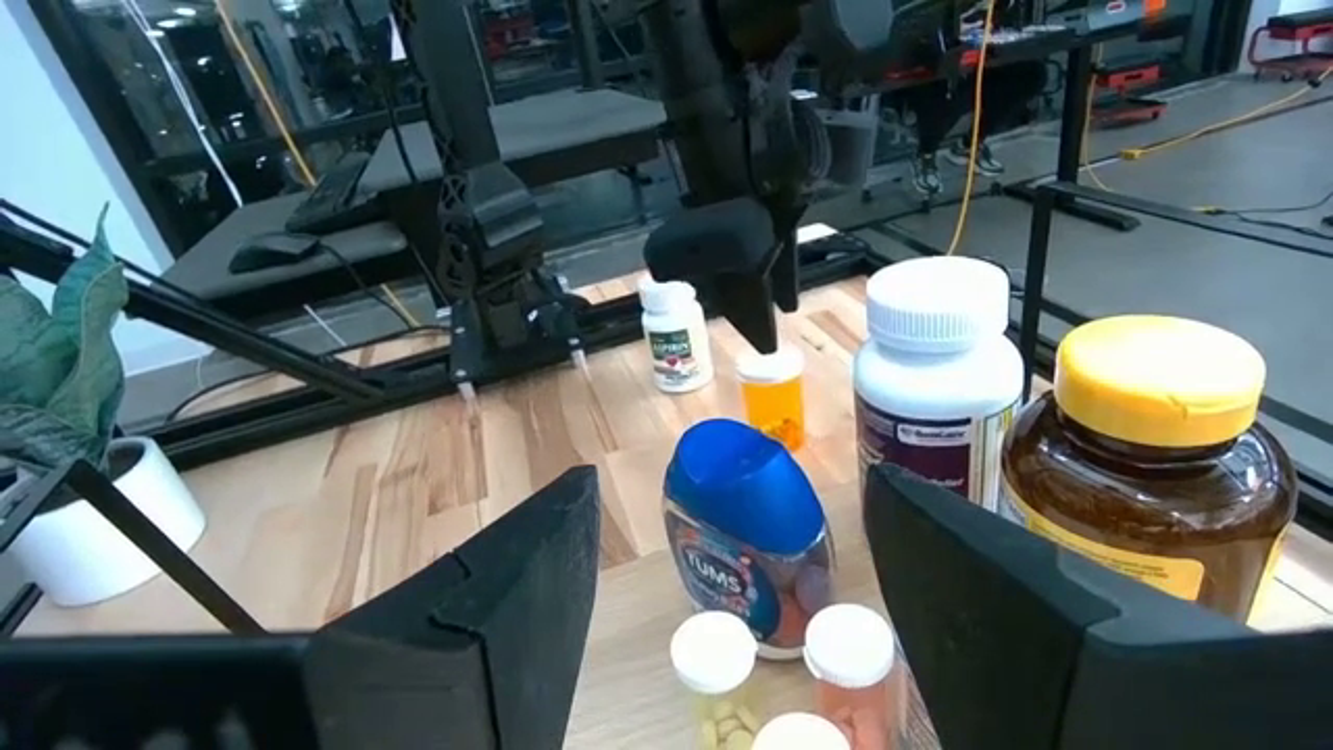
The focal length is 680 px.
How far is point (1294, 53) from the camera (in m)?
3.82
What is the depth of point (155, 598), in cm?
43.3
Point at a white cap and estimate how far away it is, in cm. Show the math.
Pixel: (938, 298)
Edges: (867, 304), (1007, 304)
Size in the image = 1007 - 867 = 140 px
Real size ~ 4.8 cm
Depth = focal length * real size / size in the image = 680 * 4.8 / 140 = 23.3 cm
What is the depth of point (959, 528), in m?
0.08
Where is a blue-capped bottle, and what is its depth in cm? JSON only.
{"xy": [746, 528], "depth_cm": 23.1}
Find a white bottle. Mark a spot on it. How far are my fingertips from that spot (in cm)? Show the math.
Where the fingertips would meet: pixel (745, 492), depth ~ 10.9 cm
White bottle: pixel (938, 376), depth ~ 24.2 cm
Ahead = object depth - fingertip depth = 24.2 - 10.9 = 13.3 cm
Right of the fingertips ~ 8.2 cm
Down from the fingertips ~ -1.9 cm
Distance = sqrt(ahead**2 + right**2 + down**2) = sqrt(13.3**2 + 8.2**2 + (-1.9)**2) = 15.7 cm
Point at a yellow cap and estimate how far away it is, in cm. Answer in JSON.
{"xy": [1159, 376], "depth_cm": 16.7}
